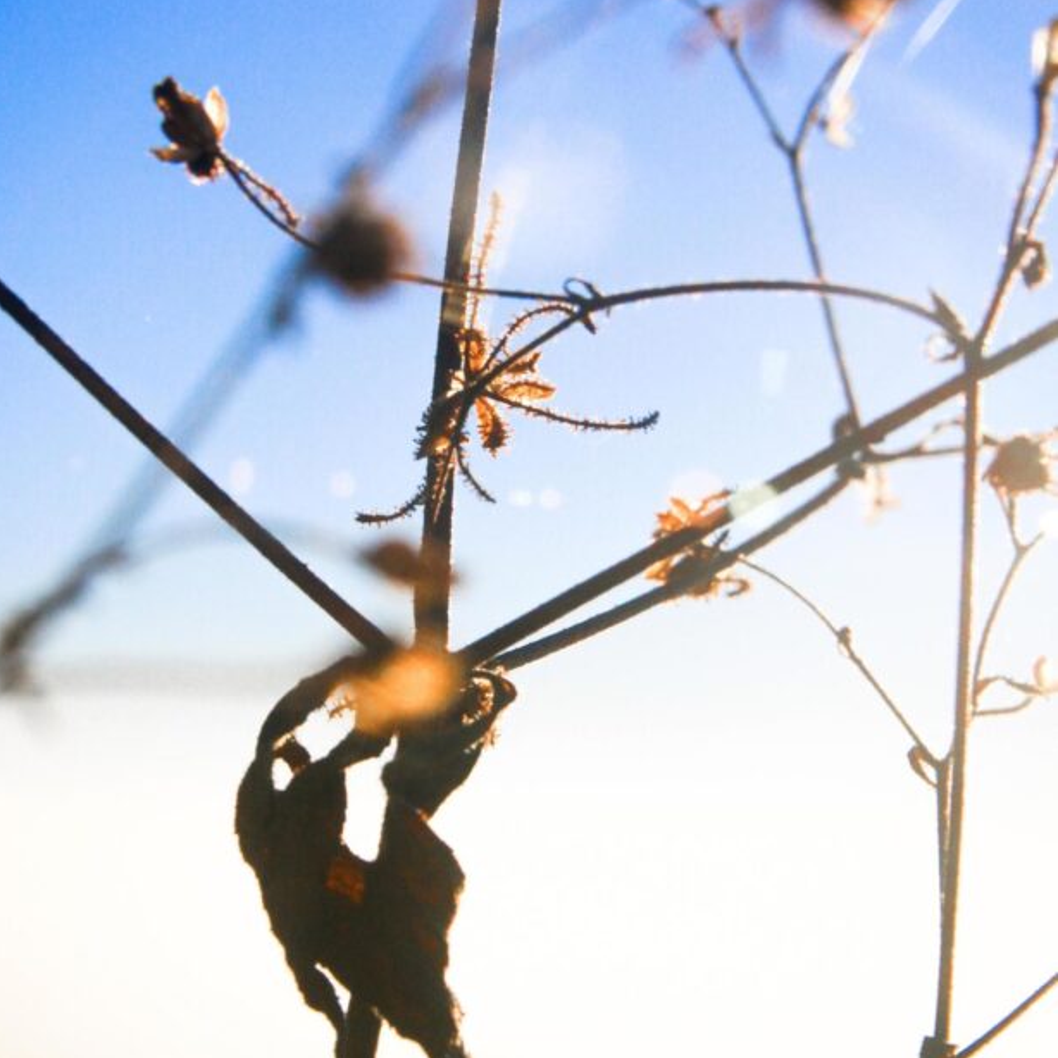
- the dried leaf @ (355, 889) camera range (millimetres): 182
